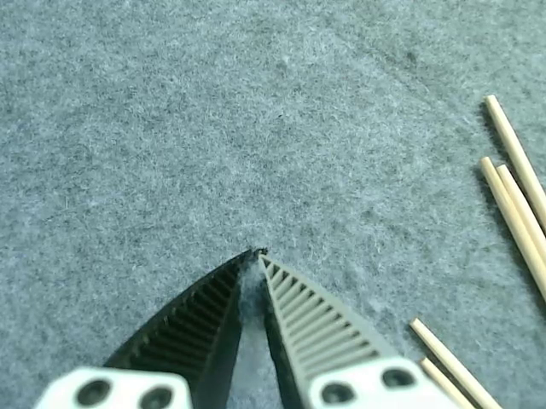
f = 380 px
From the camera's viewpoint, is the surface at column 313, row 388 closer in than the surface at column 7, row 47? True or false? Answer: true
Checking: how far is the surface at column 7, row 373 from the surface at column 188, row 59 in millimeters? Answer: 166 mm
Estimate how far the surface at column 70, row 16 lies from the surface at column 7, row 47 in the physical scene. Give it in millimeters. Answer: 37 mm
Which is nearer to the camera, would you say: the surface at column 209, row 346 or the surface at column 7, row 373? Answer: the surface at column 209, row 346
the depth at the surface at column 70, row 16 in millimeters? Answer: 204 mm
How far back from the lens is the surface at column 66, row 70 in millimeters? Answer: 197 mm
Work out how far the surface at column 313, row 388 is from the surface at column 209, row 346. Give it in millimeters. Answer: 28 mm
